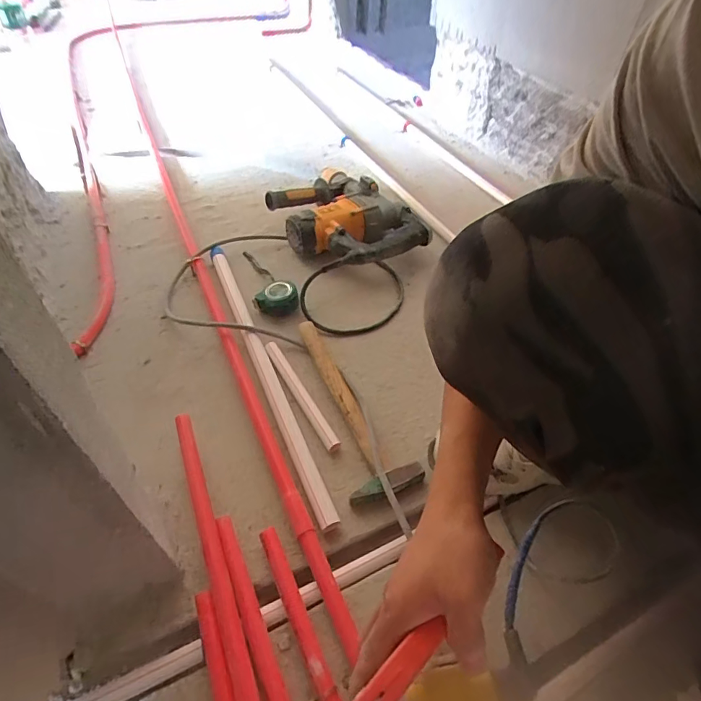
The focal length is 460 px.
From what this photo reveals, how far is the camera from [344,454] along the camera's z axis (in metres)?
0.62

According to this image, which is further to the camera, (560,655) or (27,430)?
(560,655)

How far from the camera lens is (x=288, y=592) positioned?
0.49 meters

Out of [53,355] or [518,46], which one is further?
[518,46]

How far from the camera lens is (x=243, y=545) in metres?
0.54

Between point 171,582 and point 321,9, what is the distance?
2272 mm

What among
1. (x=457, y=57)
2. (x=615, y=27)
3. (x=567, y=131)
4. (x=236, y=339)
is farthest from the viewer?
(x=457, y=57)

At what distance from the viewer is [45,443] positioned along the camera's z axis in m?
0.29

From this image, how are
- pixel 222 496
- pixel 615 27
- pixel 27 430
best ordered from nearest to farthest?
pixel 27 430, pixel 222 496, pixel 615 27

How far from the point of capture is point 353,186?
3.242 ft

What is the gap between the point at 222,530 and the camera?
0.52 m

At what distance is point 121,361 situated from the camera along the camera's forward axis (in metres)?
0.72

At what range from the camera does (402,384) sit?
70.3cm

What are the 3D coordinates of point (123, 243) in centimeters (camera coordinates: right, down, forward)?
(-46.8, -22.2, 94.2)

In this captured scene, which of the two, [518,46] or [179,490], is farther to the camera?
[518,46]

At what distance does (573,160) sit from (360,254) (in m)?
0.52

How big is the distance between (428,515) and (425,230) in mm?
623

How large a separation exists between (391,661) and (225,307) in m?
0.62

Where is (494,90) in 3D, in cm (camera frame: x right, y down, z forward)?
(38.3, -68.9, 120.9)

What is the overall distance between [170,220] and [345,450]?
0.70 m

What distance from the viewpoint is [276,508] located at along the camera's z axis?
0.57 metres

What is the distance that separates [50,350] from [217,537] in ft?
0.94

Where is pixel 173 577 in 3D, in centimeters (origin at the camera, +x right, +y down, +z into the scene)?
(-19.8, 25.4, 50.9)
